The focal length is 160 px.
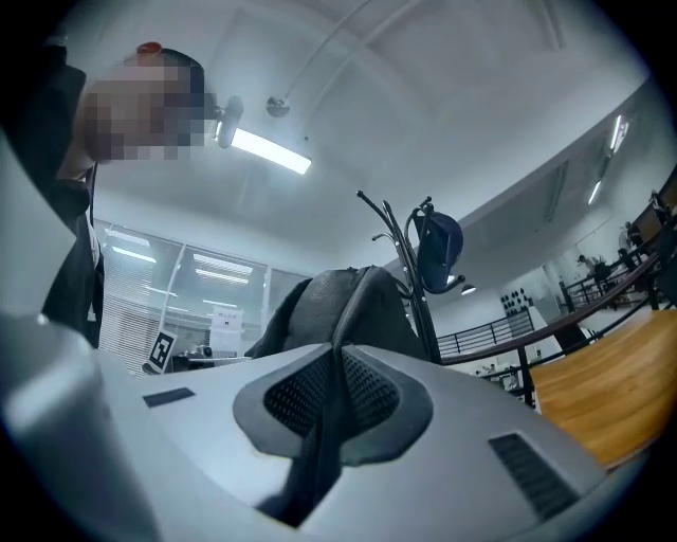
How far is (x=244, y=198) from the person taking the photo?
6.633ft

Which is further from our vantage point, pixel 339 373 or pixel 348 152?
pixel 348 152

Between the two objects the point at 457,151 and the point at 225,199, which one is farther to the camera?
the point at 225,199

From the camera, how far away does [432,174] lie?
1673 mm

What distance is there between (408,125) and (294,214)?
2.234 m

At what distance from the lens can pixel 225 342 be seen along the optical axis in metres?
1.345

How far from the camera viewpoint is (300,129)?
68.38 inches

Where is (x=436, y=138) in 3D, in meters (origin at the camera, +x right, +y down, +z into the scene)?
(1.312, -1.723, 1.633)

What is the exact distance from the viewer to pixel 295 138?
1.816 metres

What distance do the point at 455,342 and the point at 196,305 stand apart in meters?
7.234

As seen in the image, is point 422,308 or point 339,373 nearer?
point 339,373

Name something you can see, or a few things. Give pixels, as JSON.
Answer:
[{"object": "backpack", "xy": [348, 303]}]

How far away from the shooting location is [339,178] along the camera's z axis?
232.8cm

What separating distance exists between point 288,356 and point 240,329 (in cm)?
186.8

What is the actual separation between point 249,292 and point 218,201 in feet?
4.632

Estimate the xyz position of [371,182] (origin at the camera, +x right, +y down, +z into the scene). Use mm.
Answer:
(530, -1353, 2427)

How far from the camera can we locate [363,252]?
2.418 metres

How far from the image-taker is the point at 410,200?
1.888 meters
